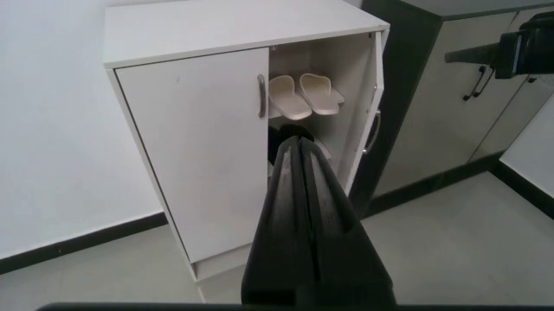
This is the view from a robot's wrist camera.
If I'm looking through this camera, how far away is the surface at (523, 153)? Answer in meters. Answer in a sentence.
From the lens, the surface at (523, 153) is about 1.463 meters away.

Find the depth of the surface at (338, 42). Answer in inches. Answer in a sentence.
The distance between the lens and the surface at (338, 42) is 31.6 inches.

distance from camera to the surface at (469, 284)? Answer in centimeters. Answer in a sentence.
Along the camera's viewing axis, the surface at (469, 284) is 114.2 centimeters out.

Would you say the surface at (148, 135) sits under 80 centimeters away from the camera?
yes

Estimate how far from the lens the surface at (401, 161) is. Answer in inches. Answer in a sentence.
The z-distance from the camera to the surface at (401, 161) is 44.0 inches.

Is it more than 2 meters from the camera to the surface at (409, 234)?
no

